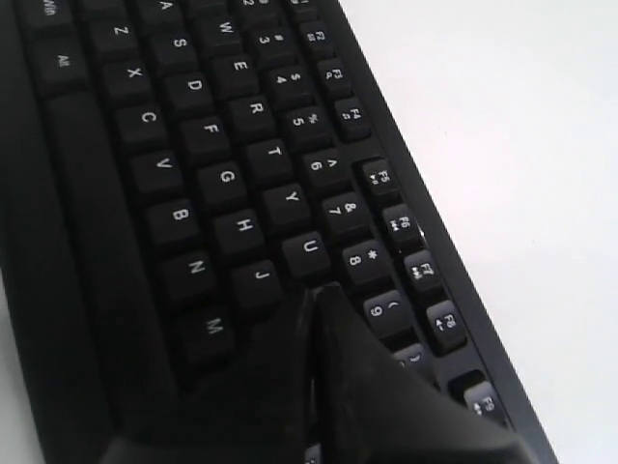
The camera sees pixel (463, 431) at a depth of 2 in.
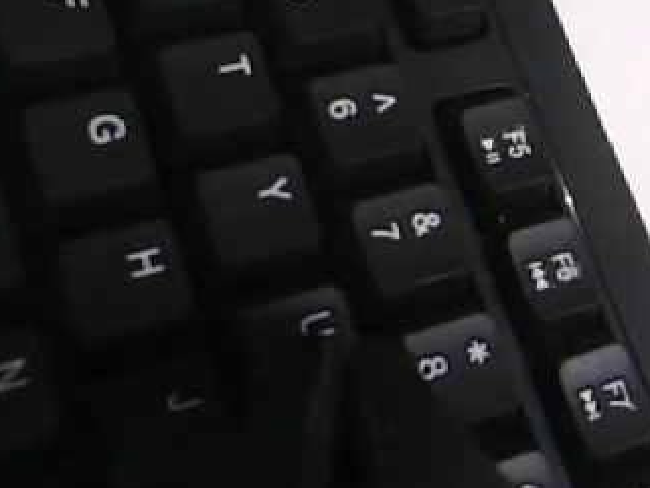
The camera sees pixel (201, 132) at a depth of 5 in.
